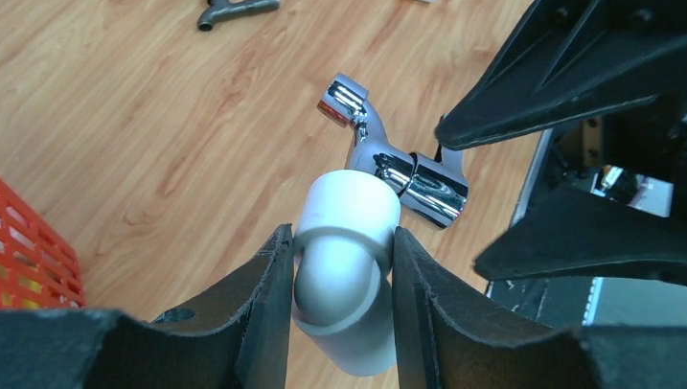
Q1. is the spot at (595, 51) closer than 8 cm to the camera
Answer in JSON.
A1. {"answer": false}

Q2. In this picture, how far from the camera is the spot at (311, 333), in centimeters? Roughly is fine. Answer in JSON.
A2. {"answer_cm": 13}

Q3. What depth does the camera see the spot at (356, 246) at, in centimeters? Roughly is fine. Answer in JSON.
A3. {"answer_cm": 14}

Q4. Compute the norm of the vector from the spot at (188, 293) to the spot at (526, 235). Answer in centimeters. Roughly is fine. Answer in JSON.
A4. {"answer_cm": 33}

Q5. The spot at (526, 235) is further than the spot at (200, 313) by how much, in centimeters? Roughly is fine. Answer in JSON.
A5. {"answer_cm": 14}

